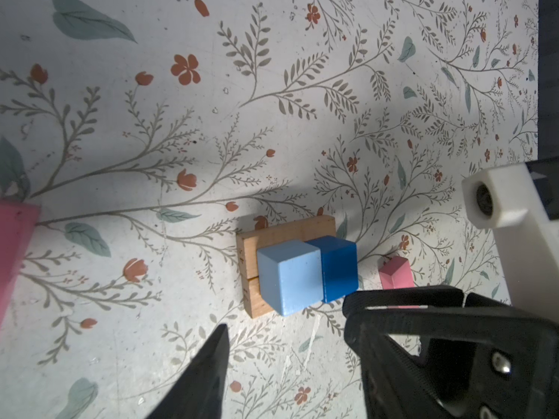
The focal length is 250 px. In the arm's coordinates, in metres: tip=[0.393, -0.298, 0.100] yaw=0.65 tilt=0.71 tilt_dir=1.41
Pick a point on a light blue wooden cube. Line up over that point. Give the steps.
Light blue wooden cube: at (289, 281)
Spot straight below the gripper: (223, 277)
Gap right in the image ≈ 0.023 m
Gap up in the image ≈ 0.006 m
Image right, in the arm's axes = (cos(yaw), sin(yaw)) = (cos(0.65), sin(0.65)) = (0.796, 0.605)
Image up, in the arm's axes = (-sin(yaw), cos(yaw)) = (-0.605, 0.796)
Move = gap right × image right + gap up × image up = 0.023 × (0.796, 0.605) + 0.006 × (-0.605, 0.796) = (0.015, 0.019) m
Goal = tip + move = (0.393, -0.298) + (0.015, 0.019) = (0.408, -0.279) m
Length of the move = √(0.015² + 0.019²) = 0.024 m
Already lined up (within 0.02 m)? 0.024 ≥ 0.02, so no
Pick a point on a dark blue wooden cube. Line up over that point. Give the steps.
Dark blue wooden cube: at (339, 267)
Spot straight below the gripper: (223, 277)
Gap right in the image ≈ 0.060 m
Gap up in the image ≈ 0.008 m
Image right, in the arm's axes = (cos(yaw), sin(yaw)) = (cos(0.65), sin(0.65)) = (0.796, 0.605)
Image up, in the arm's axes = (-sin(yaw), cos(yaw)) = (-0.605, 0.796)
Move = gap right × image right + gap up × image up = 0.060 × (0.796, 0.605) + 0.008 × (-0.605, 0.796) = (0.043, 0.043) m
Goal = tip + move = (0.393, -0.298) + (0.043, 0.043) = (0.436, -0.255) m
Length of the move = √(0.043² + 0.043²) = 0.061 m
Already lined up (within 0.02 m)? 0.061 ≥ 0.02, so no
